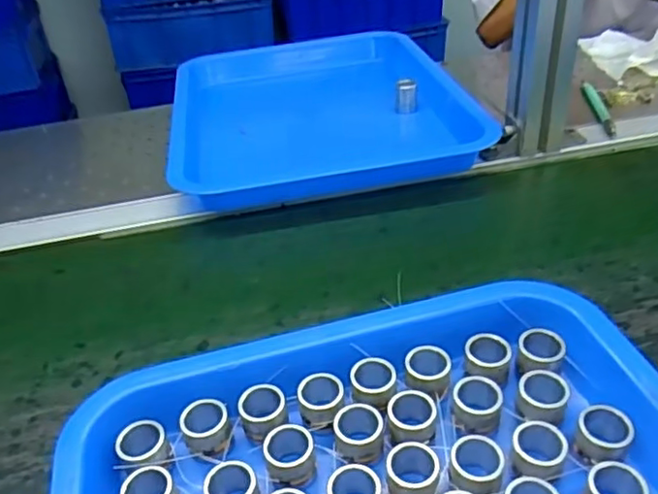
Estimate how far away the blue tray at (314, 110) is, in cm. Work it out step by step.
Opposite edges: (165, 178), (502, 127)
True size ~ 37.7 cm
Size in the image = sqrt((502 - 165)**2 + (178 - 127)**2) = 341 px
Focal length ~ 610 px
Depth = focal length * true size / size in the image = 610 * 37.7 / 341 = 67.4 cm
